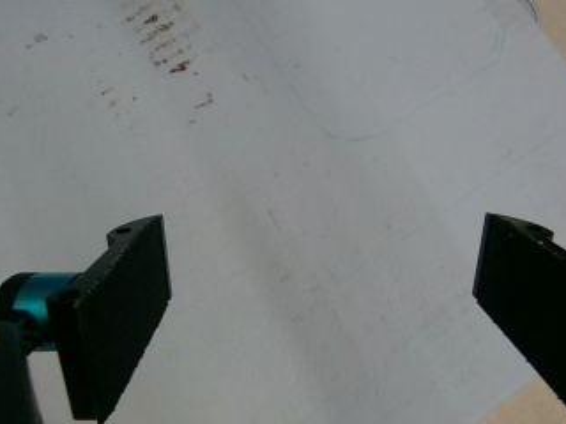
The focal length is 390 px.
Q1. If I drew a straight line from the point at x=147, y=241 to the point at x=149, y=50, how long would it be (millimetres)? Just the number.
A1. 236

Q2. The point at x=147, y=241 — depth (millimetres)? Just the number.
A2. 89

Q3. How far away from the viewer does the point at x=527, y=94 sit (millimetres)? Just the number.
A3. 295

